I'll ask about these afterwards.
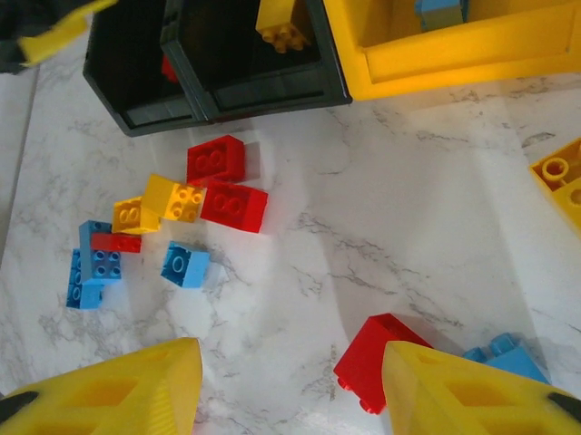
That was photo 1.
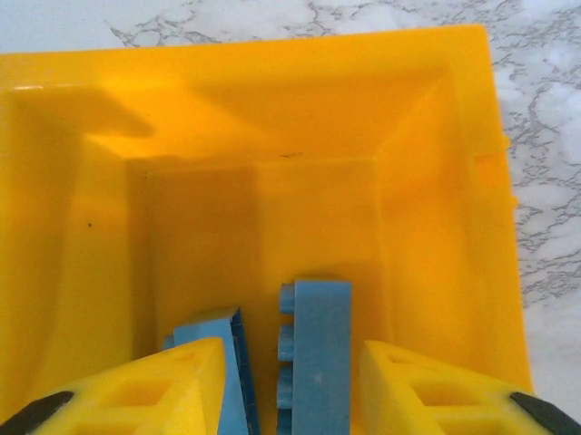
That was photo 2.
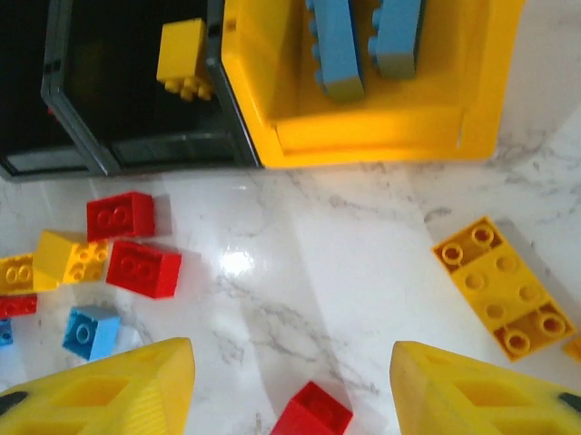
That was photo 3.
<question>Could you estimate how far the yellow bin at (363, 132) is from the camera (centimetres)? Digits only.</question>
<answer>17.9</answer>
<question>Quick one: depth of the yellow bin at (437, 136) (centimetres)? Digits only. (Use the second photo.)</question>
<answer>9.1</answer>
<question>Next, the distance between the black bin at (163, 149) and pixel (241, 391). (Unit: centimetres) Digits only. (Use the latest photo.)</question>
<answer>16.6</answer>
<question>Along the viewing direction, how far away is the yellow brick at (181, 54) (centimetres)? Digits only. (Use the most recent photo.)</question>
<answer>23.4</answer>
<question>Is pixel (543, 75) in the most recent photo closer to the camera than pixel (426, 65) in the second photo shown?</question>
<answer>nope</answer>
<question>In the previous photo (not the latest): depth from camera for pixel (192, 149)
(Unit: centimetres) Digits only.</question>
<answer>13.0</answer>
